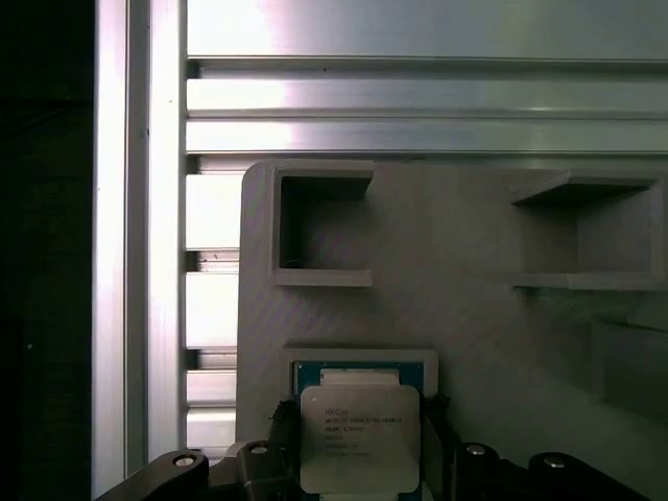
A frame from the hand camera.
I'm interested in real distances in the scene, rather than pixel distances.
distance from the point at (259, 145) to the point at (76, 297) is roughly 40 in
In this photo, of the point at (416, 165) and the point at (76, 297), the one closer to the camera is the point at (416, 165).
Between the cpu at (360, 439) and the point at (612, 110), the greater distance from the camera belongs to the point at (612, 110).
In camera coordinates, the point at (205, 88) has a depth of 7 in.
